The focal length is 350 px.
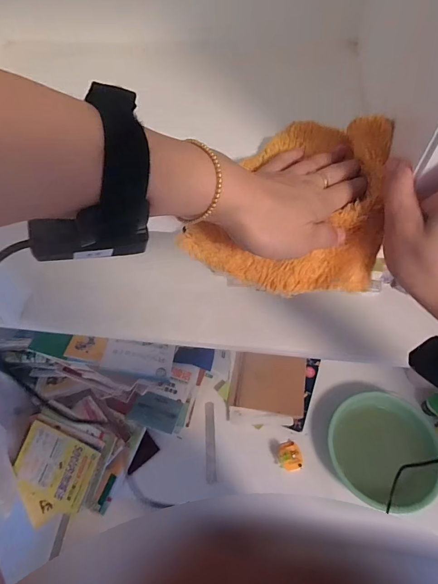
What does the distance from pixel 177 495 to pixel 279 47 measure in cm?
102.1

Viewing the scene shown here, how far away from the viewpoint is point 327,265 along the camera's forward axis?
0.275 metres

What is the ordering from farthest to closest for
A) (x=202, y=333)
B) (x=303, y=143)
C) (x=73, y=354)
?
(x=73, y=354) → (x=202, y=333) → (x=303, y=143)

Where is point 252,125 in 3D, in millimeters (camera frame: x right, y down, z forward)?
(46, -227, 470)

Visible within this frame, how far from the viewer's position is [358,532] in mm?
860

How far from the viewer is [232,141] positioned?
485 mm

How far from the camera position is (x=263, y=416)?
1.035 meters

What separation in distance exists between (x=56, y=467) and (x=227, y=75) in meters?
0.997

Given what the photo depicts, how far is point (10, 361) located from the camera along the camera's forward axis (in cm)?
98.7

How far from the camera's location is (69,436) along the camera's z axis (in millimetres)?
949

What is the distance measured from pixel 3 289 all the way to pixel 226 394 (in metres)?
0.703

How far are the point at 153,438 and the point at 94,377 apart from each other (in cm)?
25.1

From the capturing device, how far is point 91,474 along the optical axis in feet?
2.978

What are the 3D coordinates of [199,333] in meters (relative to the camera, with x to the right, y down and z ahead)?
(-0.030, 0.062, 0.518)

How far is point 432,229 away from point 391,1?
0.899 feet

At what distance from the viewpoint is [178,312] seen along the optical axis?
529mm

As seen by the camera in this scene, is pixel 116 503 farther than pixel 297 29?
Yes

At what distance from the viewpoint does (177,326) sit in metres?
0.527

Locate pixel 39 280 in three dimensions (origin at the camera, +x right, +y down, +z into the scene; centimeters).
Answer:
(-28.2, -1.8, 54.3)

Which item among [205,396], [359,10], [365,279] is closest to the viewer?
[365,279]

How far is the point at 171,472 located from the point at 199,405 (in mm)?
192

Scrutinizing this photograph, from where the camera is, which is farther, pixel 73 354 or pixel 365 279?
pixel 73 354

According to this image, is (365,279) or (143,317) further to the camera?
(143,317)
